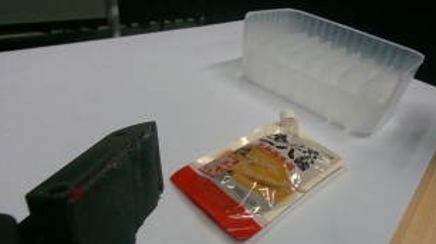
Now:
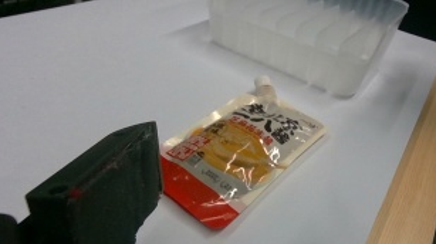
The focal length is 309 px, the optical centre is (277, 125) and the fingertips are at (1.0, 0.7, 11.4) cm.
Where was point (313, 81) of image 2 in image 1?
[333, 118]
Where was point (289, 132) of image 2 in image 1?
[309, 161]
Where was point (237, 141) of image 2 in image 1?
[263, 164]
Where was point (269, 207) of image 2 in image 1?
[288, 226]
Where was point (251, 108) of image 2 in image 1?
[275, 137]
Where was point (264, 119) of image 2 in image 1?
[288, 148]
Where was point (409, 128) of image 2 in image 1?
[422, 168]
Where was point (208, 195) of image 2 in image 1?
[235, 208]
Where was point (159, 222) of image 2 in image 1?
[189, 228]
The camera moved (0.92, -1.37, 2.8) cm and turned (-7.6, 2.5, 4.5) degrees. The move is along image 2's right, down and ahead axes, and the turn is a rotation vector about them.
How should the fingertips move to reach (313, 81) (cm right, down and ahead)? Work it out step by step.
Match in image 1: (333, 118)
Lens distortion: small
Without the rotation = (333, 118) rotated by (7.6, -2.5, -4.5) degrees = (317, 73)
Parallax in y = 73 − 81 = -8 px, too small to triangulate
Estimated depth ≈ 36.6 cm
Right of the camera = (x − centre x) × depth ÷ focal length = (313 − 277) × 36.6 ÷ 309 = 4.3 cm
Down from the camera = (y − centre y) × depth ÷ focal length = (81 − 125) × 36.6 ÷ 309 = -5.2 cm
Offset = (right, down, depth) − fingertips = (4.3, -5.2, 36.6) − (1.0, 0.7, 11.4) = (3.3, -5.9, 25.2) cm
Would closing now pinch that exact spot? no
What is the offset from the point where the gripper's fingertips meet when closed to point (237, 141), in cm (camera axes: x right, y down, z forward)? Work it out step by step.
Match in image 1: (263, 164)
Lens distortion: small
Without the rotation = (263, 164) rotated by (7.6, -2.5, -4.5) degrees = (251, 124)
Parallax in y = 124 − 141 = -17 px
Pixels from centre = 124 − 125 = -1 px
Depth = (focal length × move down − pixels from centre × move ahead) ÷ parallax = (309 × (-1.37) − (-1) × 2.8) ÷ (-17) = (-423.33 − (-2.8)) ÷ (-17) = -420.53 ÷ (-17) = 24.7 cm
Right of the camera = (x − centre x) × depth ÷ focal length = (237 − 277) × 24.7 ÷ 309 = -3.2 cm
Down from the camera = (y − centre y) × depth ÷ focal length = (141 − 125) × 24.7 ÷ 309 = 1.3 cm
Offset = (right, down, depth) − fingertips = (-3.2, 1.3, 24.7) − (1.0, 0.7, 11.4) = (-4.2, 0.6, 13.3) cm
Would closing now pinch that exact spot? no
